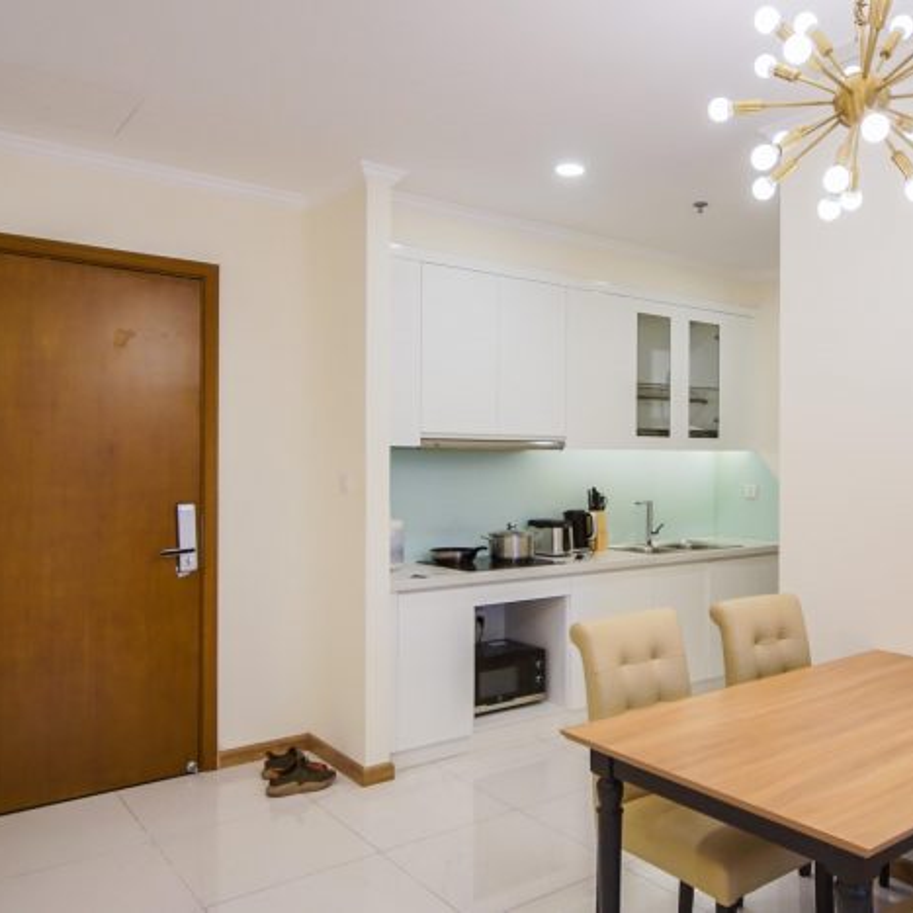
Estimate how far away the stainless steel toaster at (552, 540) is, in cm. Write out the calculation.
Opposite edges: (527, 530), (571, 530)
True size: about 24.9 cm
Size in the image = 571 - 527 = 44 px
Focal length: about 850 px
Distance from the camera = focal length * true size / size in the image = 850 * 24.9 / 44 = 481.0 cm
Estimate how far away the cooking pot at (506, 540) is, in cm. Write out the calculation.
Opposite edges: (486, 541), (532, 541)
True size: about 25.2 cm
Size in the image = 532 - 486 = 46 px
Distance from the camera = focal length * true size / size in the image = 850 * 25.2 / 46 = 465.7 cm
